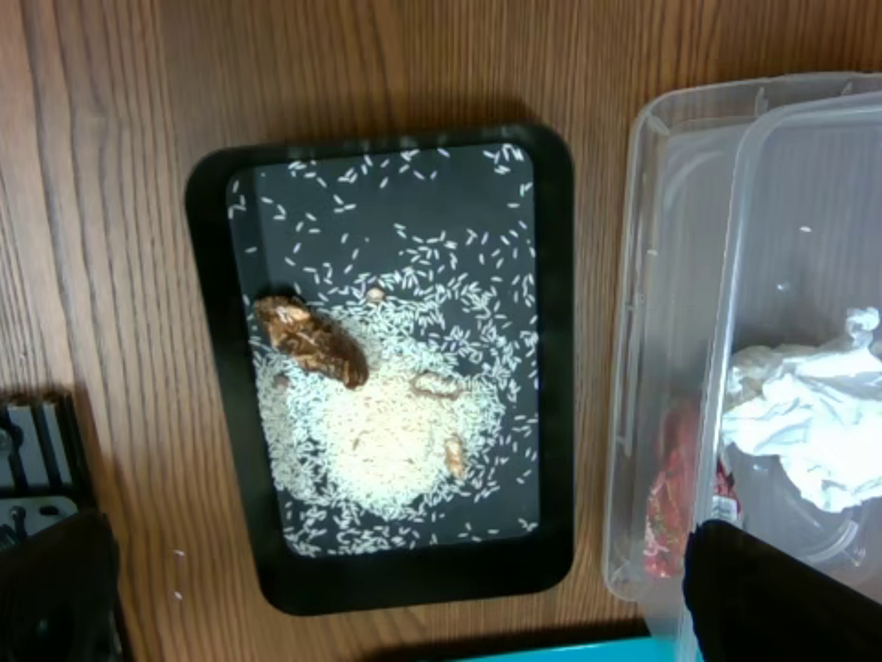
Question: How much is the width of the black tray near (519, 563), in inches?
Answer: Around 8.1 in

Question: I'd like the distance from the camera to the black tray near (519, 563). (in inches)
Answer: Around 15.5 in

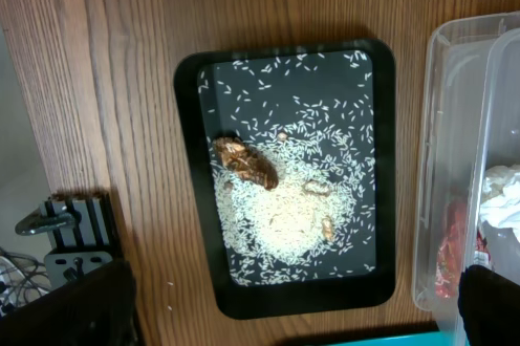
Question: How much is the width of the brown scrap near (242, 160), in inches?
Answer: Around 1.1 in

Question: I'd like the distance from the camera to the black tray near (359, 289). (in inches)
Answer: Around 15.5 in

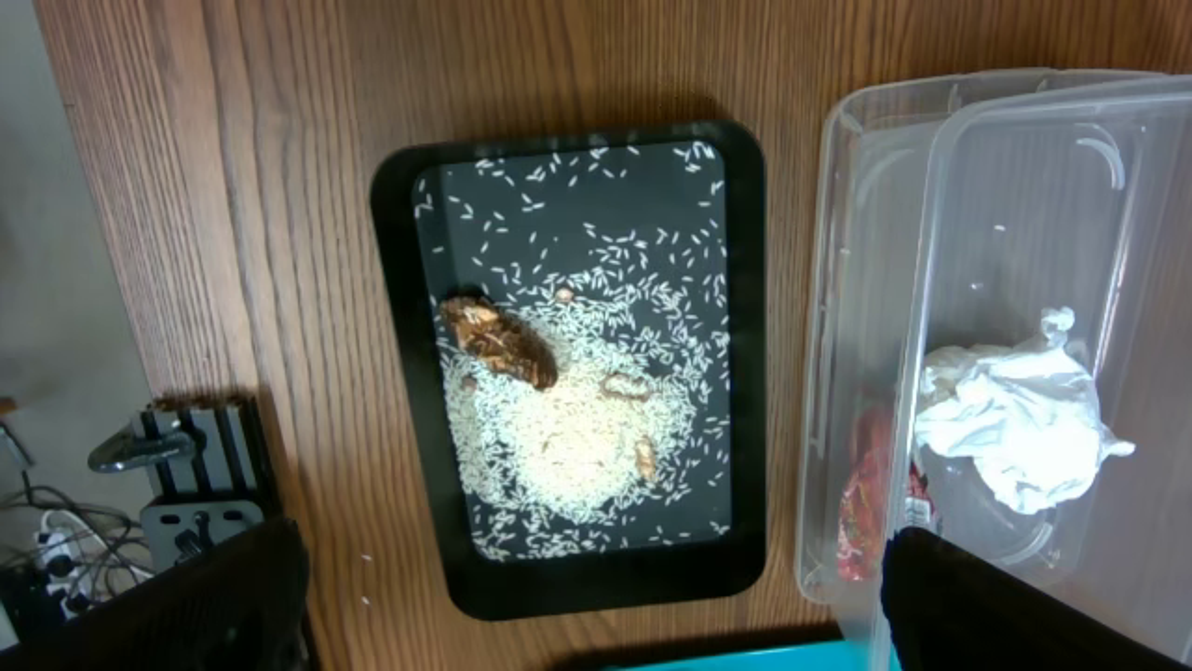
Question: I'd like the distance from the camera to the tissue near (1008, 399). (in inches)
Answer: Around 12.2 in

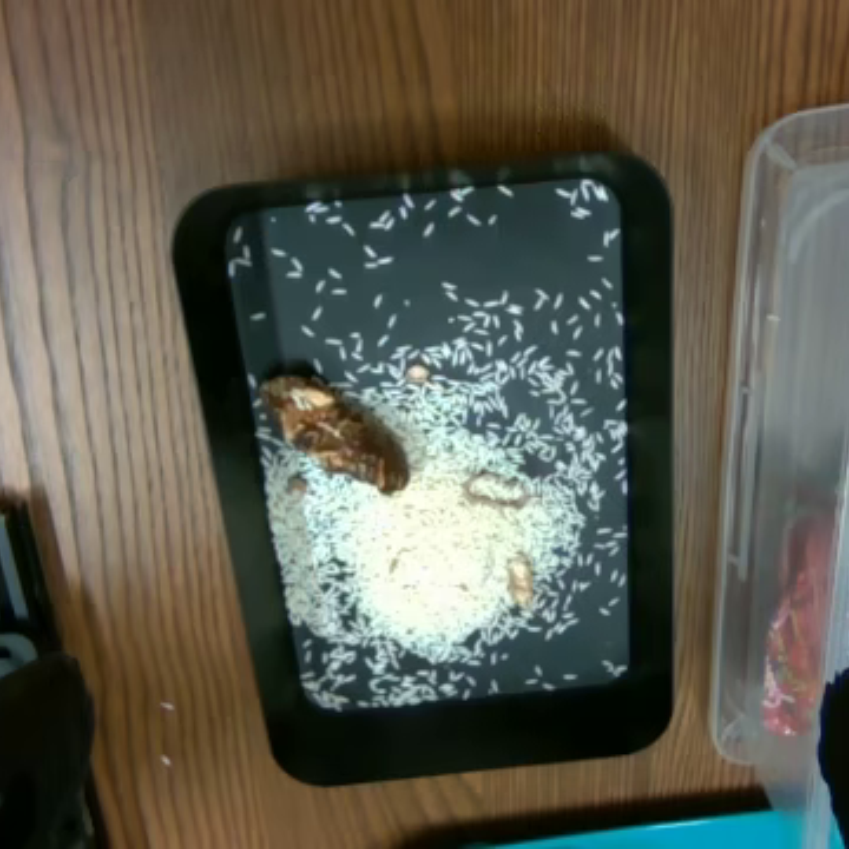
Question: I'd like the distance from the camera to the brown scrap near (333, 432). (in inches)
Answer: Around 12.8 in

